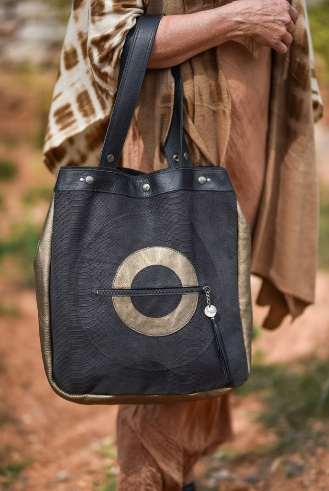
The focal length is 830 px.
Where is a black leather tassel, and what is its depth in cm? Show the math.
Position in the image: (220, 348)
Edges: (213, 317), (228, 378)
Apparent size = √((228 − 213)² + (378 − 317)²) = 63 px
Physical size ≈ 10.8 cm
Distance from the camera = focal length × physical size / apparent size = 830 × 10.8 / 63 = 142.3 cm
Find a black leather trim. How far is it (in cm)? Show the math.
Position in the image: (137, 183)
Edges: (56, 183), (229, 180)
Apparent size = √((229 − 56)² + (183 − 180)²) = 173 px
Physical size ≈ 29.6 cm
Distance from the camera = focal length × physical size / apparent size = 830 × 29.6 / 173 = 142.0 cm
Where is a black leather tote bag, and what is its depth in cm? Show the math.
Position in the image: (143, 268)
Edges: (143, 15), (146, 401)
Apparent size = √((146 − 143)² + (401 − 15)²) = 386 px
Physical size ≈ 65.8 cm
Distance from the camera = focal length × physical size / apparent size = 830 × 65.8 / 386 = 141.5 cm
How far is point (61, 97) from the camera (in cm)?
164.5
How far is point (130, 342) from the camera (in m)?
1.41
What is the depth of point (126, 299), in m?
1.41
